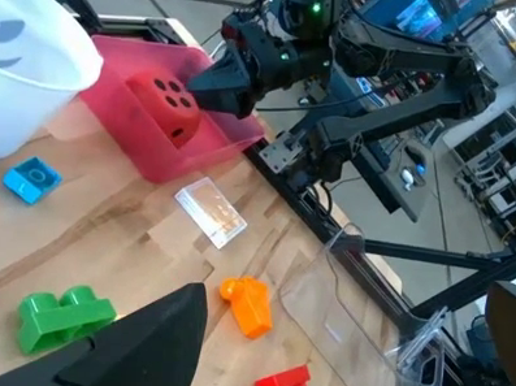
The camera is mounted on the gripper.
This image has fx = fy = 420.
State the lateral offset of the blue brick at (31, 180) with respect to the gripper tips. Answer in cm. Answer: Left: 26.5 centimetres.
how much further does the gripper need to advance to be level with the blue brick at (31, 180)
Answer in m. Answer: Roughly 0.273 metres.
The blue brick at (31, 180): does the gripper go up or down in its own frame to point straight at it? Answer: Down.
